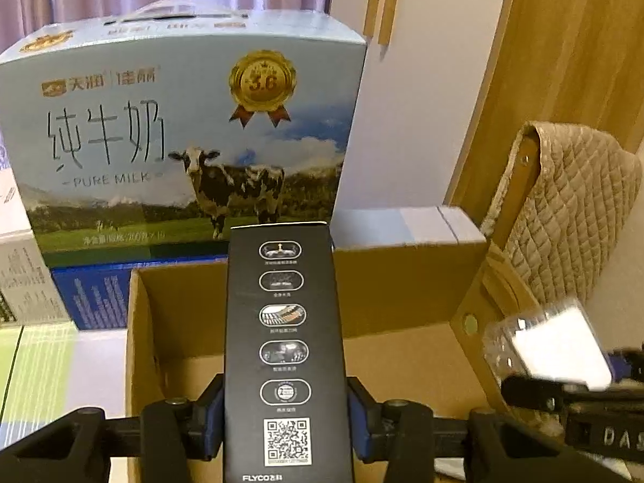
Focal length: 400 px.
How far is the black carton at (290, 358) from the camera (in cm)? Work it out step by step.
Real size ≈ 4.0 cm
Edges: (225, 360), (343, 358)
Size in pixels = √((343 - 225)² + (360 - 358)²) = 118 px
Distance = focal length · real size / size in pixels = 400 · 4.0 / 118 = 13.6 cm
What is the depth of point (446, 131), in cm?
60.2
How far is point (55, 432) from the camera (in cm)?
7.9
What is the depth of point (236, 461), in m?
0.12
